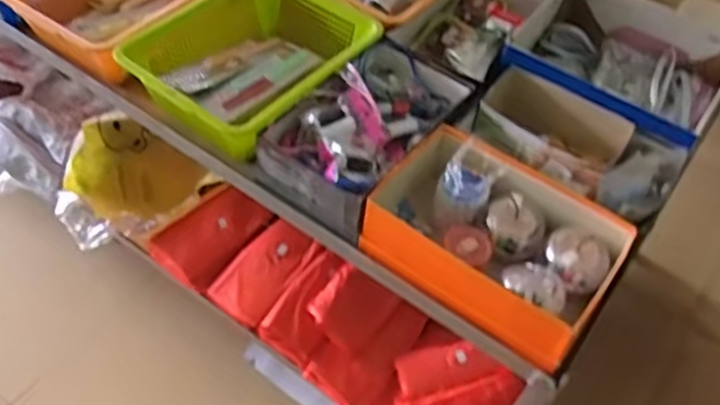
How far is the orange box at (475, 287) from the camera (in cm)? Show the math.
Opposite edges: (385, 175), (604, 305)
True span ~ 36.5 cm
Span in the image = sqrt((604 - 385)**2 + (305 - 175)**2) = 255 px
Focal length ~ 680 px
Depth = focal length * true span / span in the image = 680 * 36.5 / 255 = 97.3 cm
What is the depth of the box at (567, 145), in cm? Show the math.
Opposite edges: (479, 92), (671, 189)
True span ~ 34.4 cm
Span in the image = sqrt((671 - 479)**2 + (189 - 92)**2) = 215 px
Depth = focal length * true span / span in the image = 680 * 34.4 / 215 = 108.8 cm
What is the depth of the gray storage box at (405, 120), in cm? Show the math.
Opposite edges: (410, 54), (295, 204)
True span ~ 30.3 cm
Span in the image = sqrt((410 - 295)**2 + (204 - 54)**2) = 189 px
Depth = focal length * true span / span in the image = 680 * 30.3 / 189 = 109.0 cm
